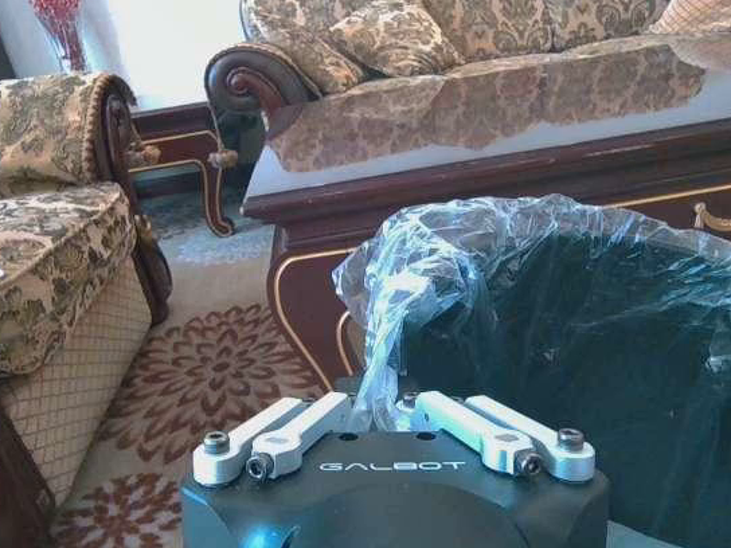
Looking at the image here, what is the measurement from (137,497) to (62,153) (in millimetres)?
715

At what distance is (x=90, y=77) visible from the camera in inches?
47.00

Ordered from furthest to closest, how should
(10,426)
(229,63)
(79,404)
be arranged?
(229,63)
(79,404)
(10,426)

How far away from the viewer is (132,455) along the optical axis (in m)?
0.975

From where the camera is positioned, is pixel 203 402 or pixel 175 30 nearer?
pixel 203 402

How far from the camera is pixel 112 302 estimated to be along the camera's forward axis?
1113 mm

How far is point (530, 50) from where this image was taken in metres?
2.207

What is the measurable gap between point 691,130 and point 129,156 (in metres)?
1.267

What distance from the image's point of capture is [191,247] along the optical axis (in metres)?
1.903

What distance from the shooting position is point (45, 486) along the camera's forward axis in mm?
787

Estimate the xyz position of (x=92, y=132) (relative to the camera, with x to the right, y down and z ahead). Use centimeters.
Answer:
(-59.7, -31.0, 112.2)

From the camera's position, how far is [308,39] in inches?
69.77

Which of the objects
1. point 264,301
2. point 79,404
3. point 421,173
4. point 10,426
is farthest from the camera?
point 264,301

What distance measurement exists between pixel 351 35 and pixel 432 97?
0.974 m

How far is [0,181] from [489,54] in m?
1.847

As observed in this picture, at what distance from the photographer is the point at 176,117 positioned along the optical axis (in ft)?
5.656

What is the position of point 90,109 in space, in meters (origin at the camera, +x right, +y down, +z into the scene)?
(-0.611, -0.366, 1.141)

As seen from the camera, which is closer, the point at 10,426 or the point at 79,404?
the point at 10,426

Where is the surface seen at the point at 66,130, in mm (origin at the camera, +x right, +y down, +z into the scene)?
(-645, -309, 1106)

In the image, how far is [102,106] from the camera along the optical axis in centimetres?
119.1

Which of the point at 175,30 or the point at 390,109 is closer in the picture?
the point at 390,109

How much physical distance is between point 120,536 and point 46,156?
771mm

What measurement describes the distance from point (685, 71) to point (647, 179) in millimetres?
478
